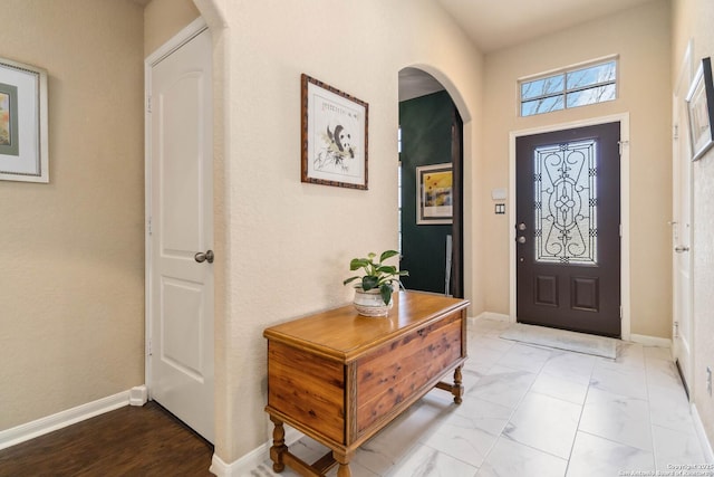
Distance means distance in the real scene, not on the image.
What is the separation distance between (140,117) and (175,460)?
203 cm

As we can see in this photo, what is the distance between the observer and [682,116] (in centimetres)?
255

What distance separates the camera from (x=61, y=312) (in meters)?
1.97

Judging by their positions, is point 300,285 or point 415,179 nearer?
point 300,285

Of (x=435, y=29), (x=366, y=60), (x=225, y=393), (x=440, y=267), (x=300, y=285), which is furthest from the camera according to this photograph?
(x=440, y=267)

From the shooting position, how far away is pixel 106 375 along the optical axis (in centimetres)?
212

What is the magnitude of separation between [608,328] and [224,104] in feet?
12.7

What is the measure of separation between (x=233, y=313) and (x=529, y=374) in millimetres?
2222

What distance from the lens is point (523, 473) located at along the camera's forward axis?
1.56 m

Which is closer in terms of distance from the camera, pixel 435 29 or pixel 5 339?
pixel 5 339

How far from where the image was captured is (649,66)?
3184 millimetres

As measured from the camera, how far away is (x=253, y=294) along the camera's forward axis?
5.29ft

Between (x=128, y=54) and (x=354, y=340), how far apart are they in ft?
7.53

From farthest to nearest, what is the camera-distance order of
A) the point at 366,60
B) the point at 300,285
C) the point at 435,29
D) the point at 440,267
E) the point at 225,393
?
the point at 440,267 → the point at 435,29 → the point at 366,60 → the point at 300,285 → the point at 225,393

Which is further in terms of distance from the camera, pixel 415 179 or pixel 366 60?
pixel 415 179

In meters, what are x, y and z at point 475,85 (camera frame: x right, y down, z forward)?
(1.34, -1.73, 3.90)

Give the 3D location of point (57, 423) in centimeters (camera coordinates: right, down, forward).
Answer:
(-167, 103, 192)

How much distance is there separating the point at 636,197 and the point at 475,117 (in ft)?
5.73

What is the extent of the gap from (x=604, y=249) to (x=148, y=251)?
13.0ft

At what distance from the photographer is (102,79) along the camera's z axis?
6.93 ft

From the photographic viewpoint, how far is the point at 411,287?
5281 millimetres

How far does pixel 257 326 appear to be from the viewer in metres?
1.63

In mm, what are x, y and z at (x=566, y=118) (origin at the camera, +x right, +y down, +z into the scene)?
(2164, -1235, 3570)
